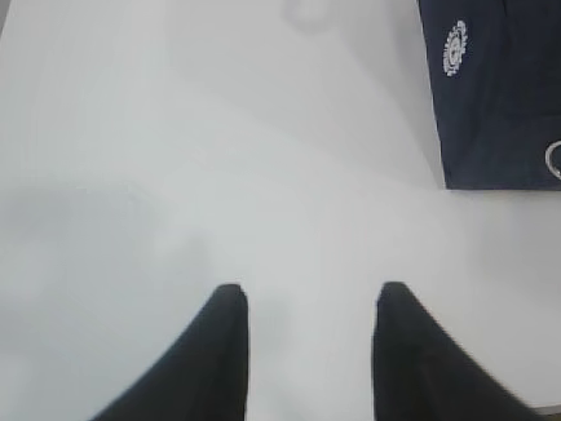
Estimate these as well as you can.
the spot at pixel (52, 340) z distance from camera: 37.7 centimeters
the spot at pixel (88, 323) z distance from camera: 38.0 centimeters
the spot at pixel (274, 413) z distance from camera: 33.9 centimeters
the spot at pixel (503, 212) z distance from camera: 39.2 centimeters
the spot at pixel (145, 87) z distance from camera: 48.7 centimeters
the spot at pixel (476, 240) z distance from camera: 38.2 centimeters
